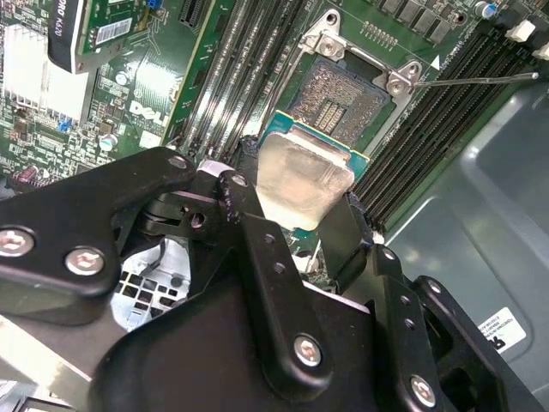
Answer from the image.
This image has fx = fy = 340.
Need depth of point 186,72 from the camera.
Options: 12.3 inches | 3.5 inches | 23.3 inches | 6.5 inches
6.5 inches
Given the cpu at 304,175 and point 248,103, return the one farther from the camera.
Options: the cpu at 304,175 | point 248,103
point 248,103
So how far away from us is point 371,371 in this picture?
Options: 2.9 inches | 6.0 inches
2.9 inches
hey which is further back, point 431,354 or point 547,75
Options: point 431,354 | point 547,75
point 547,75
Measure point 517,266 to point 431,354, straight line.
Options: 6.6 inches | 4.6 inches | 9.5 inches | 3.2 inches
4.6 inches
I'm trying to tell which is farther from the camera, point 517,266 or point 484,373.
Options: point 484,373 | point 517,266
point 517,266
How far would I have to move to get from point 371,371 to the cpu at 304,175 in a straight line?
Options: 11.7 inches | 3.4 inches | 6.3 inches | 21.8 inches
3.4 inches
